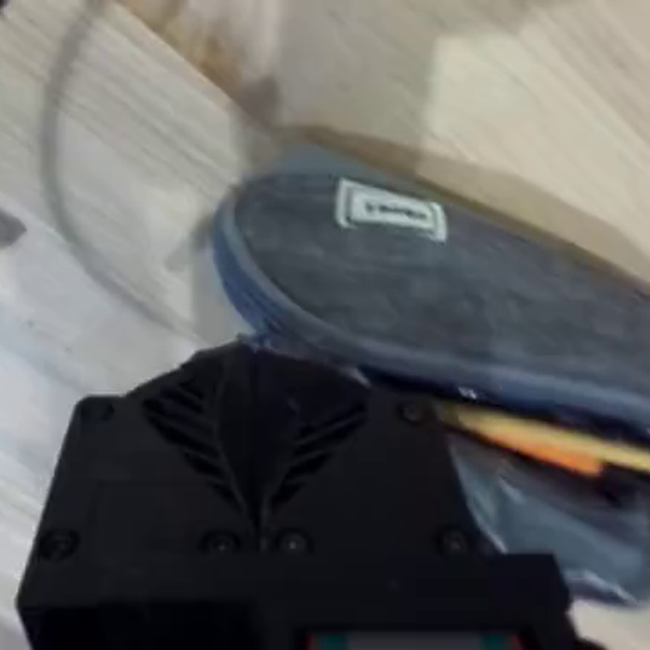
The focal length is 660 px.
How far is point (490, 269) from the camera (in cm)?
21.6
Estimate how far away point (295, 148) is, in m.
0.252
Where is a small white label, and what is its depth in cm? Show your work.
Pixel: (369, 204)
Opposite edges: (338, 202), (445, 218)
Size in the image = √((445 - 338)² + (218 - 202)²) = 108 px
Real size ≈ 3.8 cm
Distance = focal length × real size / size in the image = 660 × 3.8 / 108 = 23.2 cm
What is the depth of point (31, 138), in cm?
26.9
